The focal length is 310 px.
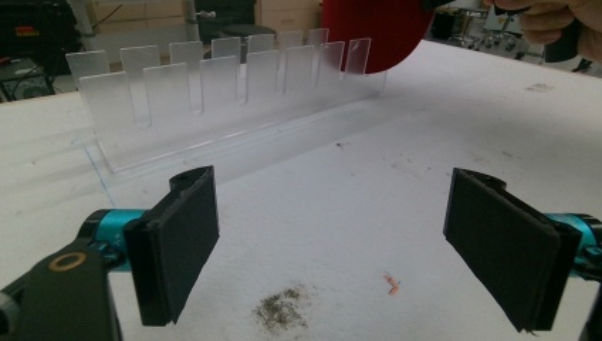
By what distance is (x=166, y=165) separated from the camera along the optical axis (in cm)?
23.0

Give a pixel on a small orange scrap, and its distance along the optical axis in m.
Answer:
(391, 282), 0.155 m

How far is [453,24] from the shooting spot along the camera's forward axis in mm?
3106

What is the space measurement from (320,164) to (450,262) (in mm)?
114

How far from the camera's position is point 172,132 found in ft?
0.758

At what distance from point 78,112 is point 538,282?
36.1 centimetres

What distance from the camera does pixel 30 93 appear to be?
4.157ft

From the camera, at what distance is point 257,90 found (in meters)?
0.260

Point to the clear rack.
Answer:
[234, 91]

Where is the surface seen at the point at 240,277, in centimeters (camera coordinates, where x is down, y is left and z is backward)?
(5.3, 3.0, -15.3)

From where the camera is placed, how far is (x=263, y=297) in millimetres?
145

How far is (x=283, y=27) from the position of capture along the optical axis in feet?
9.791

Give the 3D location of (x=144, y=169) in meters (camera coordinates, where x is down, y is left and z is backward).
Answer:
(-0.001, 0.115, -0.224)

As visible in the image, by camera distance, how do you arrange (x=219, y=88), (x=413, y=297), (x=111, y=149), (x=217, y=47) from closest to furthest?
(x=413, y=297) → (x=111, y=149) → (x=219, y=88) → (x=217, y=47)

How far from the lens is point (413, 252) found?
171mm

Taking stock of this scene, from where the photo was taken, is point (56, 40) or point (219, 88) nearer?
point (219, 88)

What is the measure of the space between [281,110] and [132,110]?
4.97 inches

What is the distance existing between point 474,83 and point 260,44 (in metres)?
0.311

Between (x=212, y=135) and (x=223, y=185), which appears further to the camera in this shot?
(x=212, y=135)
